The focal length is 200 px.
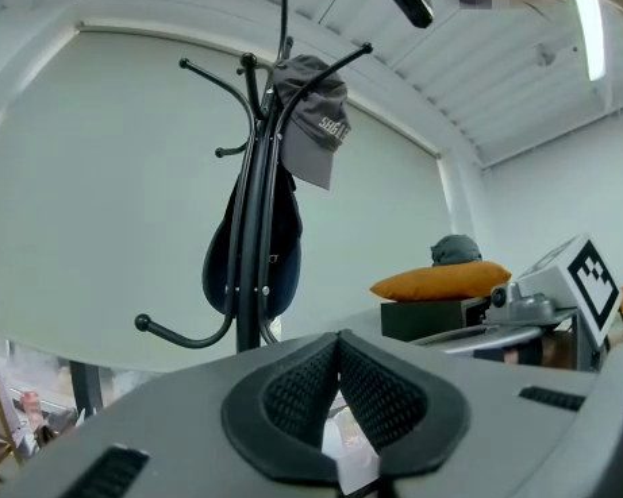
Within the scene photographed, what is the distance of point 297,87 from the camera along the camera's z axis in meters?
0.31

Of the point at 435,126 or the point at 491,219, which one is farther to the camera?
the point at 491,219

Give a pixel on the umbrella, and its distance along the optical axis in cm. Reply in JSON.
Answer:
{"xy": [254, 258], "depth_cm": 26.6}

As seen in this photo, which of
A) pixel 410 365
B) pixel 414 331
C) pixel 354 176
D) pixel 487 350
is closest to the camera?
pixel 410 365

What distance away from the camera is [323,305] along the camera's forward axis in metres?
0.98

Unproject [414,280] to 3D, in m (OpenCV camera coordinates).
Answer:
(0.396, 0.125, 0.726)

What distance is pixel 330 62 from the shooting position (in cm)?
117.6

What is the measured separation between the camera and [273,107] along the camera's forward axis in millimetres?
314

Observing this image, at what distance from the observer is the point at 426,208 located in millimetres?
1601

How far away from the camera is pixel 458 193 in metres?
1.78

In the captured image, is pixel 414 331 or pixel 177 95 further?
pixel 177 95

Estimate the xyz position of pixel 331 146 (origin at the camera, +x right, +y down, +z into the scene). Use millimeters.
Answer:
(34, -187, 343)

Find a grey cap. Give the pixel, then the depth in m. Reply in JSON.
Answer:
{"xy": [314, 135], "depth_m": 0.325}

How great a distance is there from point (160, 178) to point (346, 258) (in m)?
0.98

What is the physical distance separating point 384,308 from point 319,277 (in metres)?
0.35

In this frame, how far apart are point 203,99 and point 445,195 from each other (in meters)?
2.29

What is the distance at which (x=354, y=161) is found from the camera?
129.7 centimetres

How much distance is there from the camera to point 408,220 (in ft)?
4.71

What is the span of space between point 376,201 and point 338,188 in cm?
30.9
